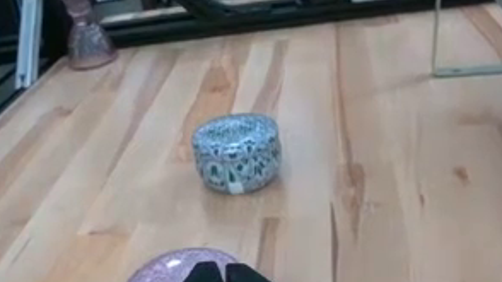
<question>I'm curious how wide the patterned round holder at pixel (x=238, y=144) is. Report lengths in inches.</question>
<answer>2.3 in</answer>
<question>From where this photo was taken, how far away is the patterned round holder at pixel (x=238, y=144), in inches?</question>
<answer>14.7 in</answer>
